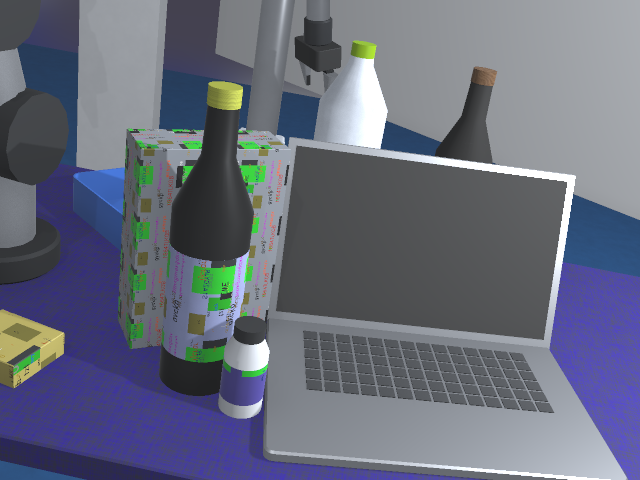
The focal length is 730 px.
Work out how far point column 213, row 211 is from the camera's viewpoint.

About 64.4 centimeters

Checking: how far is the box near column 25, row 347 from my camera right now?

About 70.6 centimeters

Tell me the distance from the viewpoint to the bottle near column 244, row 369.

About 67.6 centimeters

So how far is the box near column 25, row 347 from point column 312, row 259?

About 32.3 centimeters

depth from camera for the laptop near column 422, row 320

About 87.2 centimeters

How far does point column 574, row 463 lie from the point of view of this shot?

About 69.7 centimeters

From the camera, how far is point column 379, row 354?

About 81.7 centimeters

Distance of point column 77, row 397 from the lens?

About 69.1 centimeters

